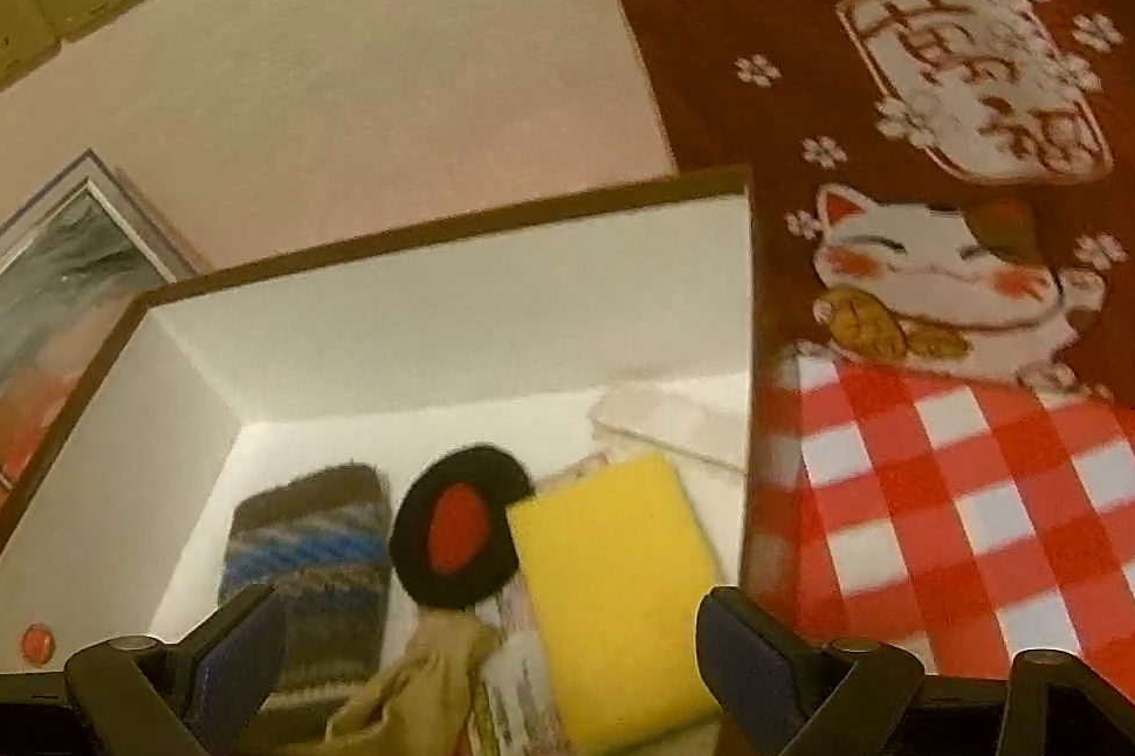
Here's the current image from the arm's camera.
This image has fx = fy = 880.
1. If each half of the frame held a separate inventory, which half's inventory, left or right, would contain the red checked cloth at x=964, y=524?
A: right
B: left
A
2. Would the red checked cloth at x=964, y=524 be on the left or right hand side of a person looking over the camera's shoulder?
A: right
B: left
A
